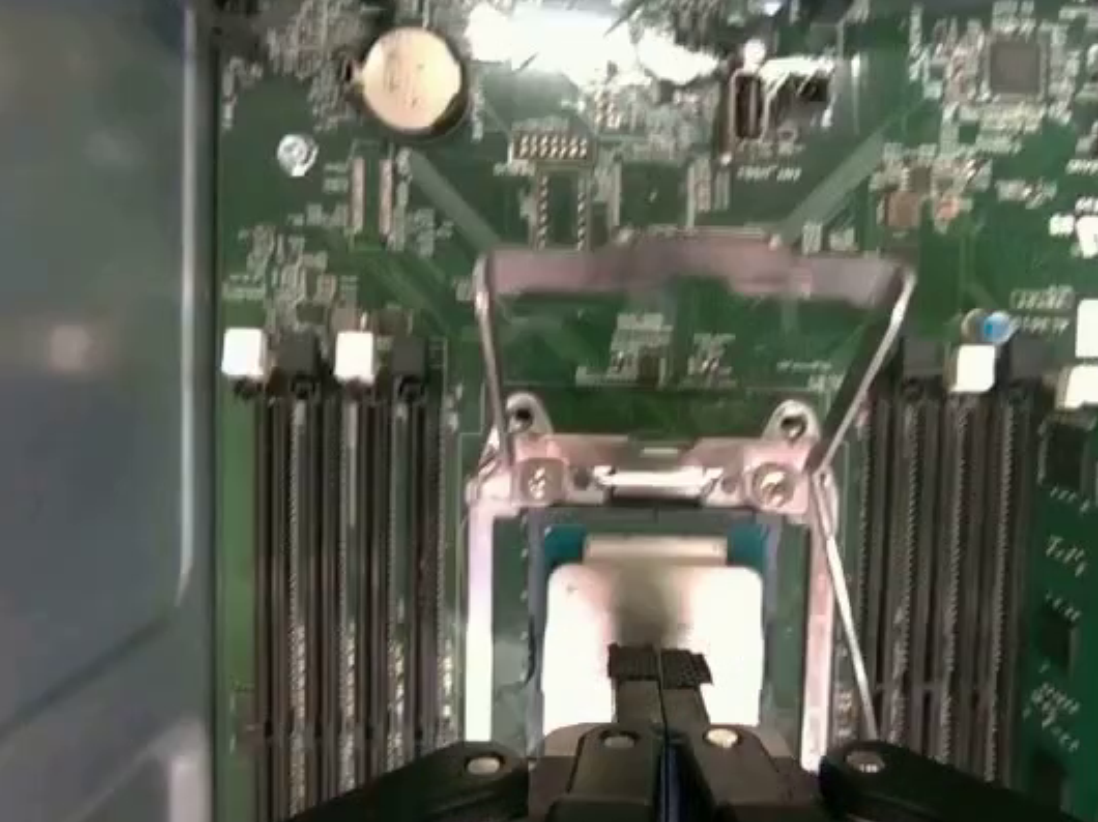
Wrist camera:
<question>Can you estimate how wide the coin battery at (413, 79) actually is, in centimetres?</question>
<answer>2.1 cm.</answer>
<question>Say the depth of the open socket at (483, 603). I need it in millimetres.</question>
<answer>170 mm.</answer>
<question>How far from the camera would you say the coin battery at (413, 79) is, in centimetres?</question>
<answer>16.1 cm.</answer>
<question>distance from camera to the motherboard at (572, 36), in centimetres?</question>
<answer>16.7 cm.</answer>
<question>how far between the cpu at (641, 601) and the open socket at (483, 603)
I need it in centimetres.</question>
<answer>3.3 cm.</answer>
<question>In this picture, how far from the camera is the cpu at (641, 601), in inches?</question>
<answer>6.4 in.</answer>
